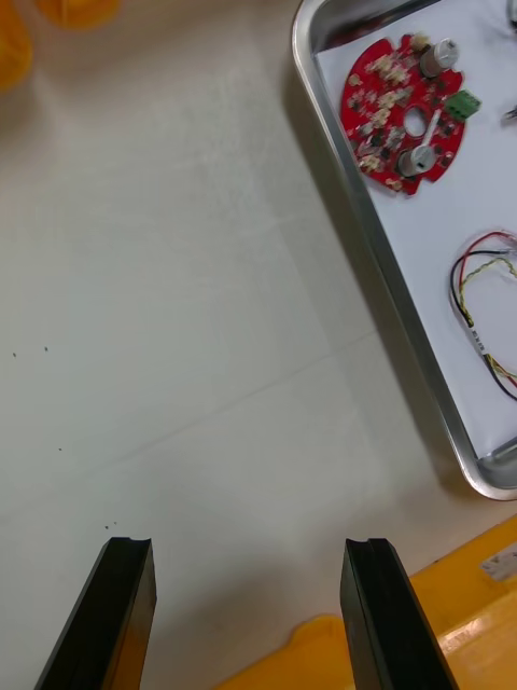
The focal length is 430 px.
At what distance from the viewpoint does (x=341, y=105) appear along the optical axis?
0.265m

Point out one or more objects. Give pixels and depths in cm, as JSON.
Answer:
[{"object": "metal tray", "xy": [366, 216], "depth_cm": 26.3}]

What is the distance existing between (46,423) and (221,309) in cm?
13.0

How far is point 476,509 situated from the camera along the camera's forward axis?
1.043 feet

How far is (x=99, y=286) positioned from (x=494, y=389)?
0.930 feet

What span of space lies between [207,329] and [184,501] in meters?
0.116

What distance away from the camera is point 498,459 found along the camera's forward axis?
1.020ft

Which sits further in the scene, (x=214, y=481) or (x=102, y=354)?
(x=214, y=481)

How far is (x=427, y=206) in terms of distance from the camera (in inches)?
11.19

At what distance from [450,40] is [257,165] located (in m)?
0.140

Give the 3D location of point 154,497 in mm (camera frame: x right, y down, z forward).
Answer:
(-62, 101, 280)

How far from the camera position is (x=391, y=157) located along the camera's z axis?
0.888ft

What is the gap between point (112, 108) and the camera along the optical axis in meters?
0.245

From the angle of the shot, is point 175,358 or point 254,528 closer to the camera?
point 175,358

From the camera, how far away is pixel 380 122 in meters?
0.268

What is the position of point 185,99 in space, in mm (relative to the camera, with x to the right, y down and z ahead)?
(-38, -145, 250)

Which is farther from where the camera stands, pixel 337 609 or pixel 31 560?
pixel 337 609

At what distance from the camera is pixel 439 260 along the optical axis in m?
0.290
